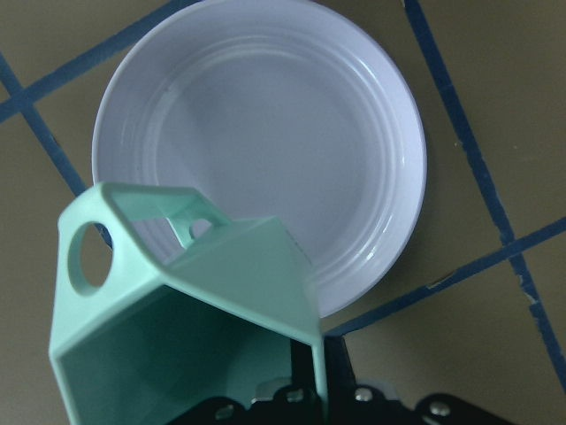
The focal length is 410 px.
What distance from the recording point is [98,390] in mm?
135

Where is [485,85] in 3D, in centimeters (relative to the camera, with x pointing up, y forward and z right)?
(8.1, 25.9, 12.7)

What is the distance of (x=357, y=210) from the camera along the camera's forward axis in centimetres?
27.2

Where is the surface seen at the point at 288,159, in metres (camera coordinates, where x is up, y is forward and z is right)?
(0.035, 0.266, 0.002)

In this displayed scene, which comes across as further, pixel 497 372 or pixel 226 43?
pixel 497 372

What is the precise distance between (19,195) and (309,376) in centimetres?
24.5

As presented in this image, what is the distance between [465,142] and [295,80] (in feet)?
0.387

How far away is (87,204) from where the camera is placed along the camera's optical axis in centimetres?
14.2

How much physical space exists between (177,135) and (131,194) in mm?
110

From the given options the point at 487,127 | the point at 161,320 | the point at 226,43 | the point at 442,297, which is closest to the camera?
the point at 161,320

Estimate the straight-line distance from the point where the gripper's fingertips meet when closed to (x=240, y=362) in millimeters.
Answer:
44

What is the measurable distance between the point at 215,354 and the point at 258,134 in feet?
0.450

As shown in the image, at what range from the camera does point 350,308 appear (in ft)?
0.973

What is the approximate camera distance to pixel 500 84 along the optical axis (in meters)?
0.259

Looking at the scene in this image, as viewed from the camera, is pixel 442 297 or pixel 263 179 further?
pixel 442 297

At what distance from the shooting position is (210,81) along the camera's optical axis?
25.2 centimetres

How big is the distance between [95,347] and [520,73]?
278 millimetres

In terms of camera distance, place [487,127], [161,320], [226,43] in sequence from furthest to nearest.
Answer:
[487,127] → [226,43] → [161,320]

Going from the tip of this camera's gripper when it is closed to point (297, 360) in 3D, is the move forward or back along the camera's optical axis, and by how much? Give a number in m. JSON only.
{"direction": "back", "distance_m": 0.024}

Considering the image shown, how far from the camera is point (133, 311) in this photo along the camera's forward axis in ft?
0.519

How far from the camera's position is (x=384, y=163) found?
0.262 meters

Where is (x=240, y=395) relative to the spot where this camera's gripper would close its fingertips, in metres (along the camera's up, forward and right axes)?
(-0.017, 0.008, -0.031)

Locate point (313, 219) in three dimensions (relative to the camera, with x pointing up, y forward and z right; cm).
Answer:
(-0.3, 27.5, 1.9)

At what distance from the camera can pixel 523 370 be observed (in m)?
0.310

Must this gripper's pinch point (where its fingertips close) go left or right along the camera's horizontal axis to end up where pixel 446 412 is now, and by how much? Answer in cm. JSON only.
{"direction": "right", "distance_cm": 2.8}

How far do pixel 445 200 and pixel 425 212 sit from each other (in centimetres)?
1.5

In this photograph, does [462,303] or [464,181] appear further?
[462,303]
